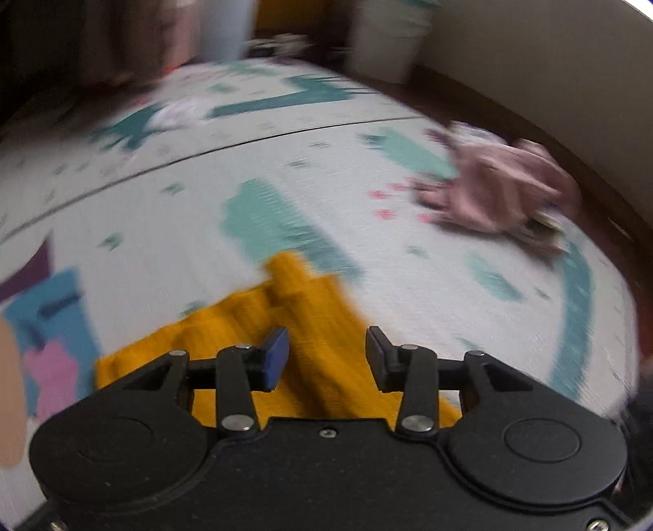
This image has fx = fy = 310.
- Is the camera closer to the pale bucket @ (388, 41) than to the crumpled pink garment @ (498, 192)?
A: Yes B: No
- B
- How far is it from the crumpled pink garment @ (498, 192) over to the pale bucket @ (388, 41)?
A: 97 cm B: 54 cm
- A
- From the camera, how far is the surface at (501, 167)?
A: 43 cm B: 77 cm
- A
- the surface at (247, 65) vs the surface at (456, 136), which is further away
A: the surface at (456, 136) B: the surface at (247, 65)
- B
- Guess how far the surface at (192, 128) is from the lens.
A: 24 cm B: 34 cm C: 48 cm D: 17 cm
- C
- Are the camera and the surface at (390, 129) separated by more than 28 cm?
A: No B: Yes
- B
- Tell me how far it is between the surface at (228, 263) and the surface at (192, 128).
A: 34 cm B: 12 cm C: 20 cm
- A
